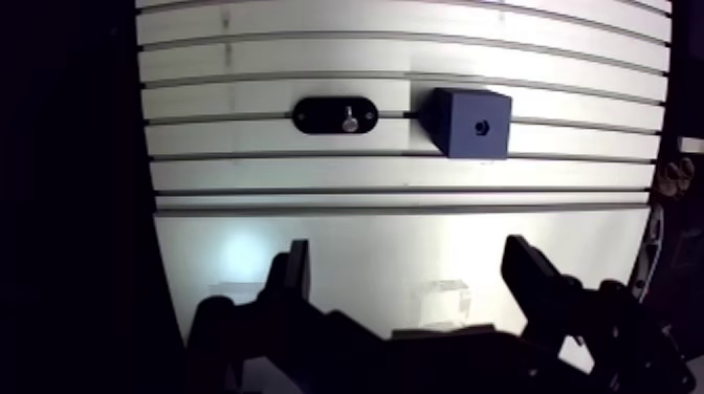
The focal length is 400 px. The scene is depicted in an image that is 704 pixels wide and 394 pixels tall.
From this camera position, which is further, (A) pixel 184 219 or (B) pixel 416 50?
(A) pixel 184 219

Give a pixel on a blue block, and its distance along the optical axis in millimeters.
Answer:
(462, 109), 421 millimeters

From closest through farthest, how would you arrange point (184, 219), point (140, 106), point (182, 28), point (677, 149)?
point (182, 28)
point (140, 106)
point (184, 219)
point (677, 149)

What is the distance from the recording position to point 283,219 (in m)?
0.525

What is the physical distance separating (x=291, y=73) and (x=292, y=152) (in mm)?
101

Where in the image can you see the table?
(419, 173)

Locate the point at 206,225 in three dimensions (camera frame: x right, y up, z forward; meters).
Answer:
(-0.176, -0.033, 0.525)

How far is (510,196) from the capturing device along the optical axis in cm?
53.8

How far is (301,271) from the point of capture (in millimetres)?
141

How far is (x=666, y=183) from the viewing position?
1.530m

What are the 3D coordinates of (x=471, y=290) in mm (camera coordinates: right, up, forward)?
(206, -137, 580)

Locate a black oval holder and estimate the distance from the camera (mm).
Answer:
(317, 114), 478 mm

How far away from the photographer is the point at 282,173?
51.6 cm

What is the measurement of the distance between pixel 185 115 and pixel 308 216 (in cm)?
20.8

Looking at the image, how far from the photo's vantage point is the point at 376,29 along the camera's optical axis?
0.451 metres

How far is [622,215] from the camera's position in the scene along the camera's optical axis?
0.541 meters

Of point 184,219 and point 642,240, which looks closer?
point 184,219

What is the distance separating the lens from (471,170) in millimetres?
522

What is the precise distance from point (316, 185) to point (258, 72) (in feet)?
0.538

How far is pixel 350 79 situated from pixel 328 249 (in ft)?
0.747
